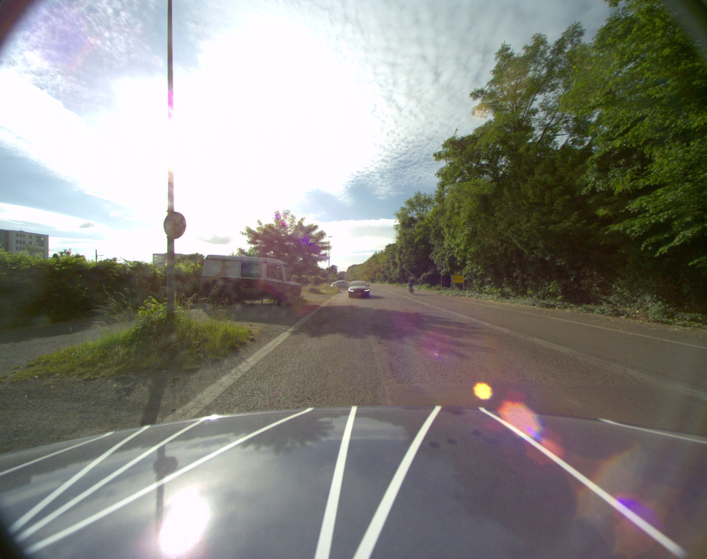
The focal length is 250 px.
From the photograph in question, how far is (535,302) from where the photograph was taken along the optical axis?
38.1 ft

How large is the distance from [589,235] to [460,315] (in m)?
5.02

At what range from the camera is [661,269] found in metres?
7.58

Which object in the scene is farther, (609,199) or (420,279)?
(420,279)

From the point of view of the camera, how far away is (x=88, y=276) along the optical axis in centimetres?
875

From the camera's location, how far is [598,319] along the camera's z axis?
8874mm

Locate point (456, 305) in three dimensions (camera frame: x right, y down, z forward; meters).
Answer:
(6.02, 1.39, 14.70)

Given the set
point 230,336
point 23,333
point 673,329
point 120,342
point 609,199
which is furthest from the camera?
point 609,199

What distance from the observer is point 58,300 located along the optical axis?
7672 millimetres

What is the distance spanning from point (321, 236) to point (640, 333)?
14.5 metres

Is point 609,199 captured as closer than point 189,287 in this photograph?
Yes

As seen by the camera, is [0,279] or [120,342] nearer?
[120,342]

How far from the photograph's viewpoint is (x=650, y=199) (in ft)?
24.4

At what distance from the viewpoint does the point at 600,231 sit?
28.1 ft

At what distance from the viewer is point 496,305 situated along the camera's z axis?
14171 millimetres

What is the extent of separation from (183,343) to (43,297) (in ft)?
21.6

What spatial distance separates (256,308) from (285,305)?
4.93ft

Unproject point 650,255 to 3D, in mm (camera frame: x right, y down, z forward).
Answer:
(8870, -813, 7453)

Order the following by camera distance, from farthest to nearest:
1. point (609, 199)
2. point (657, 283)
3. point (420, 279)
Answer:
point (420, 279)
point (609, 199)
point (657, 283)

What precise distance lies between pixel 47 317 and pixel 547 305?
1873cm

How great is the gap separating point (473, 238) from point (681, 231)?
9782 mm

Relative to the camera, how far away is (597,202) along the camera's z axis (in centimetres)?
842

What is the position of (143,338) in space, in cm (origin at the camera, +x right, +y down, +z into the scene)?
(-429, 114, 503)
